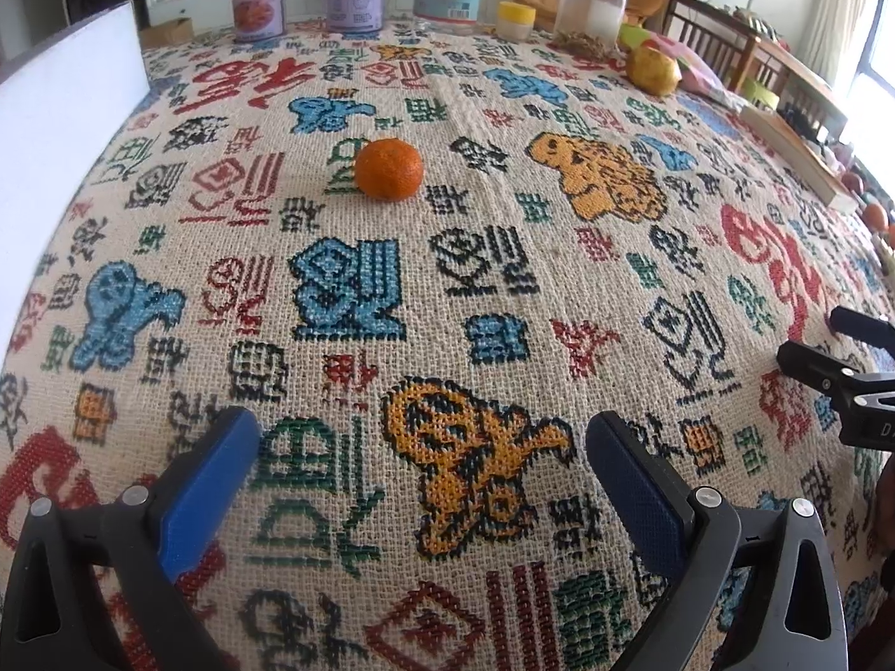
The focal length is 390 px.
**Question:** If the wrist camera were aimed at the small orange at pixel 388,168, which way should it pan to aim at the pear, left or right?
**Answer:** Right

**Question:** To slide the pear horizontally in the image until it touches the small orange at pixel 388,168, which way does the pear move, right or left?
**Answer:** Left

